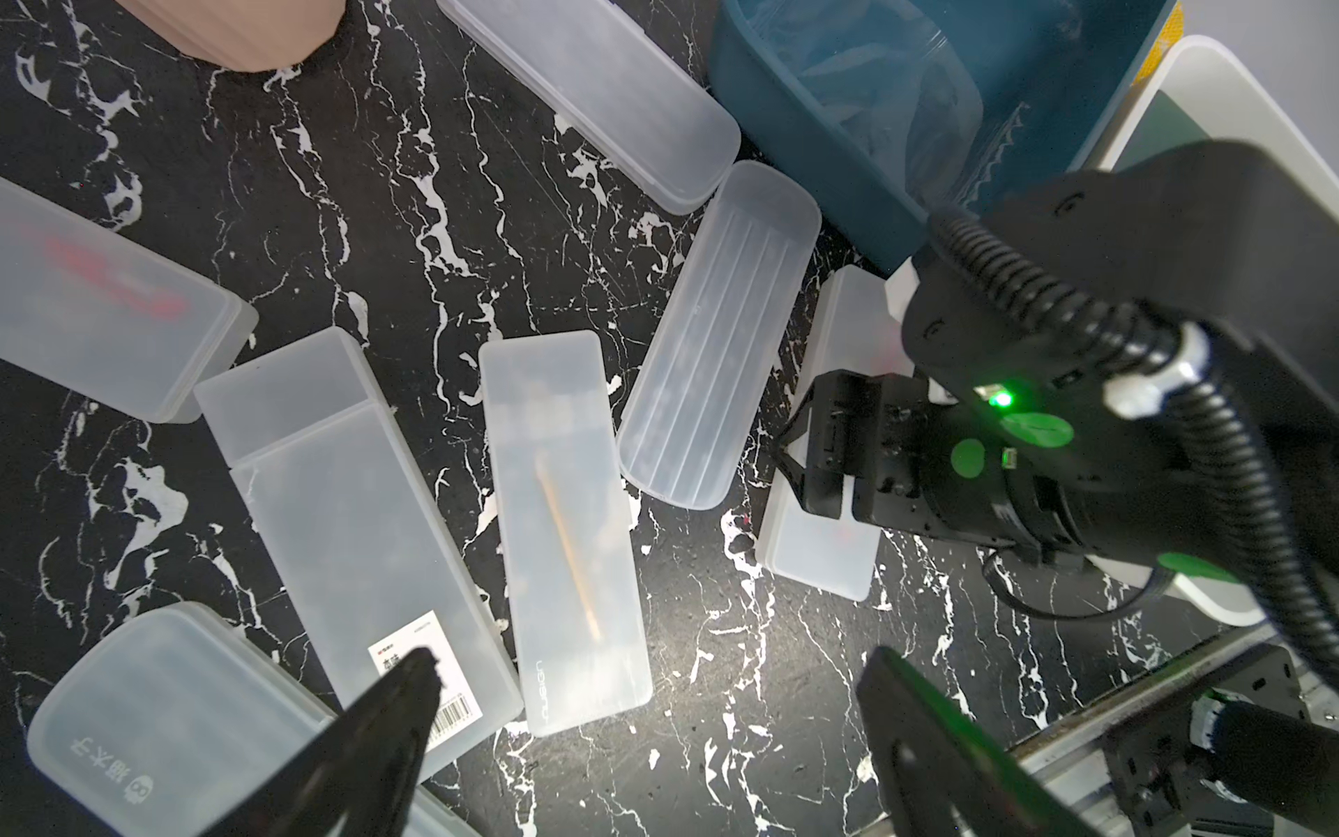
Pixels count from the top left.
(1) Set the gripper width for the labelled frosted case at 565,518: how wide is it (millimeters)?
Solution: roughly 69 millimeters
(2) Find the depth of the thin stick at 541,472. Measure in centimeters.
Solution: Looks like 25.4 centimeters.
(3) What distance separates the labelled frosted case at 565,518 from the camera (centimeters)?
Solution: I'd say 25.7 centimeters.
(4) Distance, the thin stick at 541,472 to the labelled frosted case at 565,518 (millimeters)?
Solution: Somewhere around 27 millimeters.
